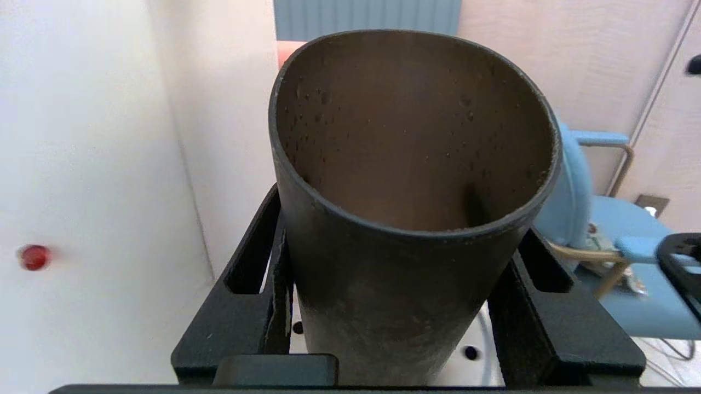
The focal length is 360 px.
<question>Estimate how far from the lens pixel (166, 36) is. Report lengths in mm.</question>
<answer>115 mm.</answer>
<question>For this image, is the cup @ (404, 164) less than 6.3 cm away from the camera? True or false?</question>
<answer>False.</answer>
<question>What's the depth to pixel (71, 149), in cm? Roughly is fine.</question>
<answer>10 cm.</answer>
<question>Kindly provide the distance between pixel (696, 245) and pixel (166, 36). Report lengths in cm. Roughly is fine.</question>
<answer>57 cm.</answer>
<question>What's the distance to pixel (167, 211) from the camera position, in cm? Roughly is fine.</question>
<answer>13 cm.</answer>
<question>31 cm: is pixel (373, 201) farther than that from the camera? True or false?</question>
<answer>False.</answer>
